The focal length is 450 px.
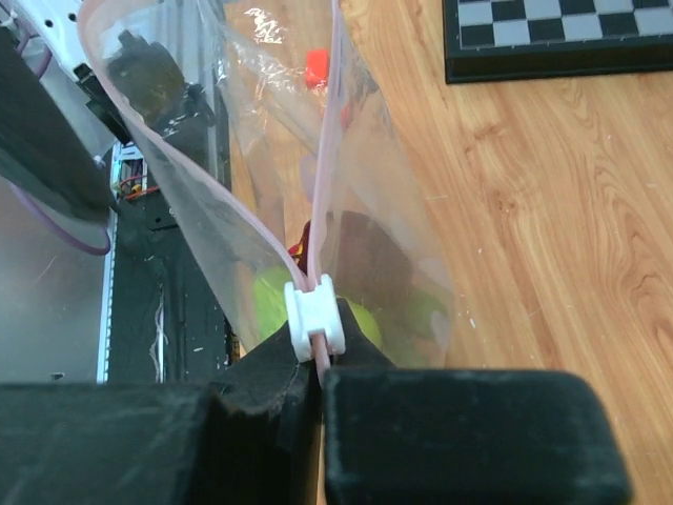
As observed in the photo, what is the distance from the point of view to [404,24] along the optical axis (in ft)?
1.847

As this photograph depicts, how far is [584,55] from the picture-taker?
462 millimetres

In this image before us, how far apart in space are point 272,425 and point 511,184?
43.8 centimetres

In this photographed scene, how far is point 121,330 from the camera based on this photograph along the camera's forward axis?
0.444 meters

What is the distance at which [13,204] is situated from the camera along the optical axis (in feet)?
1.789

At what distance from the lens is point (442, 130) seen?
0.484 m

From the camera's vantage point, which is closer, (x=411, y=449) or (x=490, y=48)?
(x=411, y=449)

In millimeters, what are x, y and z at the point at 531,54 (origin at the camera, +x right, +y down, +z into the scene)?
(205, -208, 465)

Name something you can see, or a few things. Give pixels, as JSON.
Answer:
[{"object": "pink zipper", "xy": [322, 200]}]

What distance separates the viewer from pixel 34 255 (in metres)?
0.506

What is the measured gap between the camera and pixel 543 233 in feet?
1.366

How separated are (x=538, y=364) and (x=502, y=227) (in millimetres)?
129

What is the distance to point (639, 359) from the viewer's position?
0.357 meters

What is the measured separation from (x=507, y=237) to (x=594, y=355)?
0.408ft

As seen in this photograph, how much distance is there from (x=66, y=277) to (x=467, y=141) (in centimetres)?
45.1

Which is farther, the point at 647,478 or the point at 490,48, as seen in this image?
the point at 490,48

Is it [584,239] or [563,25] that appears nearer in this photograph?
[584,239]

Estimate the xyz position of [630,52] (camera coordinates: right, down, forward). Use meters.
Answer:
(0.304, -0.207, 0.454)
